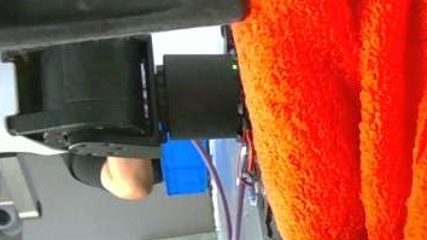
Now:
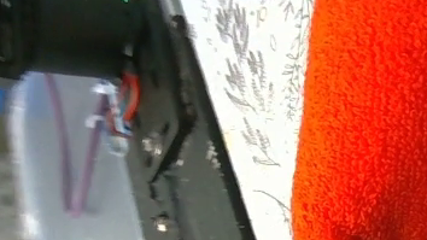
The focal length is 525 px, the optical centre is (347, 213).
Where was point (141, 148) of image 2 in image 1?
[258, 194]
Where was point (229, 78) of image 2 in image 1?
hidden
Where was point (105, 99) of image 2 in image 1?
[247, 159]
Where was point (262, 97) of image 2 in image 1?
hidden
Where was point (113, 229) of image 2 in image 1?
out of view
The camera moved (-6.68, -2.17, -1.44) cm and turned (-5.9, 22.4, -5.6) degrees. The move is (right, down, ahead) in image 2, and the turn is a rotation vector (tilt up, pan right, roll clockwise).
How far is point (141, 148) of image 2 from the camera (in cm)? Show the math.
Match in image 1: (258, 194)
Lens distortion: small
Without the rotation = (258, 194) rotated by (5.9, -22.4, 5.6) degrees = (22, 110)
Shift in x = 22 - 141 = -119 px
Pixels from centre = 22 - 347 = -325 px
Depth = (focal length * move right - pixels from centre * move ahead) / shift = (525 * (-6.68) - (-325) * (-1.44)) / (-119) = (-3507 - 468) / (-119) = -3975 / (-119) = 33.4 cm
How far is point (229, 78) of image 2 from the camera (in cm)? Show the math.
Match in image 1: hidden, so can't triangulate
Estimated depth: about 26.2 cm
